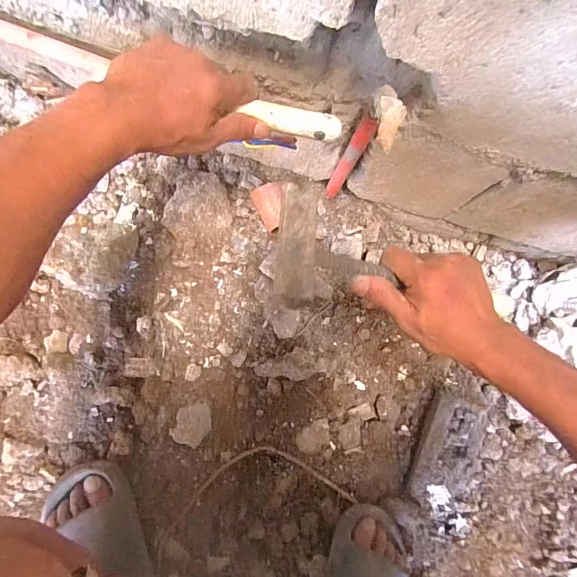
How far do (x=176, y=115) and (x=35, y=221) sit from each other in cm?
14.8

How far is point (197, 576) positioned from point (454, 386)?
1.633ft

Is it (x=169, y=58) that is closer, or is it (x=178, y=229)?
(x=169, y=58)

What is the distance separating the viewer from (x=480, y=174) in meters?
0.511

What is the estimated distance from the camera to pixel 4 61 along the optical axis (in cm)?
50.9

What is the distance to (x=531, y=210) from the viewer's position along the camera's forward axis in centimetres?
57.2

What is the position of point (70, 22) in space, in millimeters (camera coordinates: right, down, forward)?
(-231, -281, 417)

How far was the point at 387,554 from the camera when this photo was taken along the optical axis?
0.568 metres

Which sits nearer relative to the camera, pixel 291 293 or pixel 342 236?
pixel 291 293

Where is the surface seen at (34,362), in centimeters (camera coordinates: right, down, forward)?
(-37.5, 10.9, 57.3)

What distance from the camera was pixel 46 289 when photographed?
0.606 m

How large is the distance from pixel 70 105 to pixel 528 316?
0.753 meters

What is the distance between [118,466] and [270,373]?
0.823 ft

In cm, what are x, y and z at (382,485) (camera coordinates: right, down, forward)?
(14.6, 30.8, 61.0)

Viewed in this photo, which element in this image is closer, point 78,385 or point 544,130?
point 544,130

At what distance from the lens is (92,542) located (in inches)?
19.63

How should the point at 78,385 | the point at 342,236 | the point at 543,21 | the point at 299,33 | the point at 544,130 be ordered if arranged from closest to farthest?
the point at 543,21 → the point at 299,33 → the point at 544,130 → the point at 78,385 → the point at 342,236

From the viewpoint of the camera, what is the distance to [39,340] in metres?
0.591

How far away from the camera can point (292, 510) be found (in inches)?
24.20

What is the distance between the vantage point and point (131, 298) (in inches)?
24.51

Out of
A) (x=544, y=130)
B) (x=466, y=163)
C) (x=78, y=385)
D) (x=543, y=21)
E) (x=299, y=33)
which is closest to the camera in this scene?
(x=543, y=21)

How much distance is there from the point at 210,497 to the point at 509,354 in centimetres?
46.9

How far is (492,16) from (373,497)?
2.018 ft
